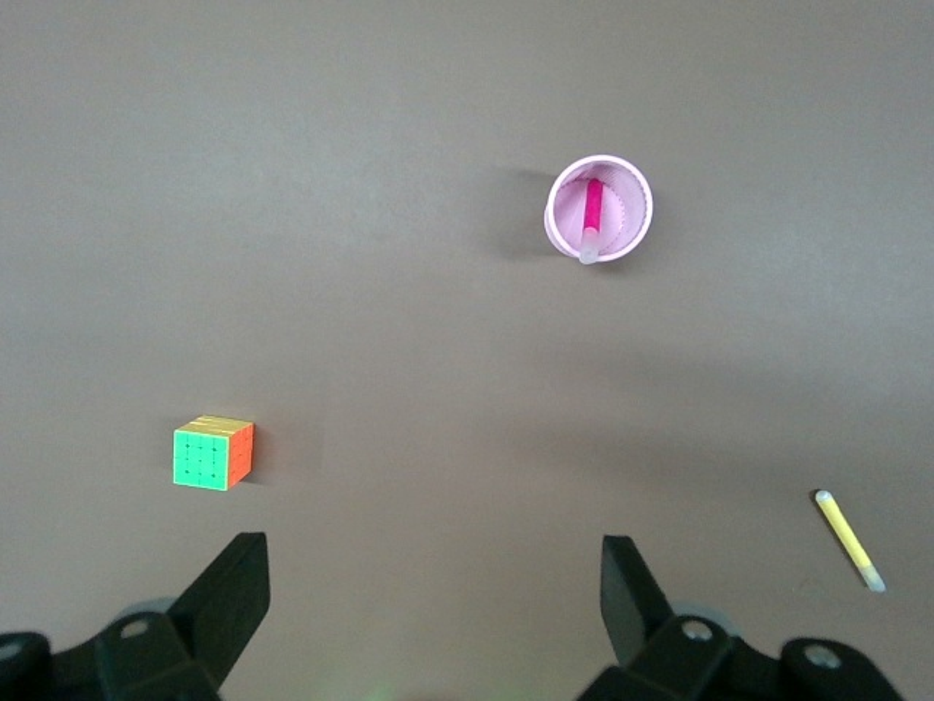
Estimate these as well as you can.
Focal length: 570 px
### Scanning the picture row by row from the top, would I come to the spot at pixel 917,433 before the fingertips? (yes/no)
Yes.

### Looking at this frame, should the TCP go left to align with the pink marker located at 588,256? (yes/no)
no

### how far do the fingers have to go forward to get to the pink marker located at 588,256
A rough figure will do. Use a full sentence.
Along the tool axis, the pink marker located at 588,256 sits beyond the tool tip by 13 inches.

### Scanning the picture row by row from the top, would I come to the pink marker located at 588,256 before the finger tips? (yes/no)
Yes.

